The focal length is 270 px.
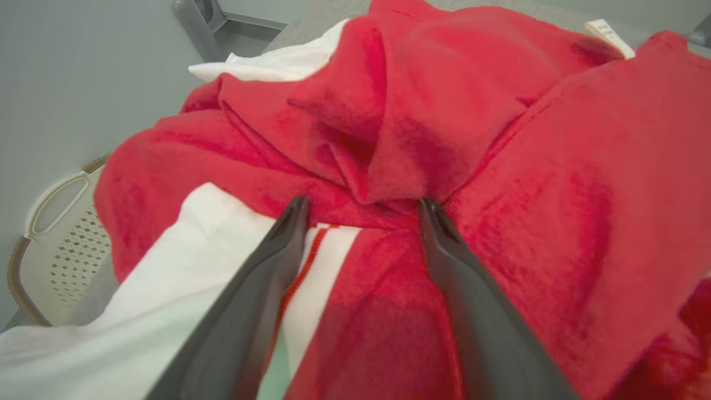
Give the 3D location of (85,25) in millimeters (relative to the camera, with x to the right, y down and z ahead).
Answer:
(-374, -230, 349)

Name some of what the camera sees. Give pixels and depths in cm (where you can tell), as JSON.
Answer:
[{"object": "garment", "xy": [500, 195]}, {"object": "pale perforated laundry basket", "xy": [55, 233], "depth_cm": 42.2}]

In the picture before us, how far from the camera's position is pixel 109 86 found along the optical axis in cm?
40.7

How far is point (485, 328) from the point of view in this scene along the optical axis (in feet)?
0.197

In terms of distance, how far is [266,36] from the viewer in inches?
31.03

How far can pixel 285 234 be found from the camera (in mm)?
84

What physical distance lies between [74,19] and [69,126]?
0.151 meters

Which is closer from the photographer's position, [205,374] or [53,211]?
[205,374]

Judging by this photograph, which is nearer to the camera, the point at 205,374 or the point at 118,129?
the point at 205,374

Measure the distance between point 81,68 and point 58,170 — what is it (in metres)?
0.161

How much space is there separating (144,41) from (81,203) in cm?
29.2

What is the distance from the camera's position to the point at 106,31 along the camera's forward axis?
37.3 cm

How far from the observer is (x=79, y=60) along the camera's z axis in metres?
0.361

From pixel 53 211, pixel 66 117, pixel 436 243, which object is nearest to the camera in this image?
pixel 436 243

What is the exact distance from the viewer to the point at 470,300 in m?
0.066

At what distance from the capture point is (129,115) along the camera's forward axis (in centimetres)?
45.3

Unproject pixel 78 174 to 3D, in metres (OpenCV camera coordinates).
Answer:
(-0.452, -0.027, 0.420)

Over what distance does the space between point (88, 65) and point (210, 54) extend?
199 millimetres
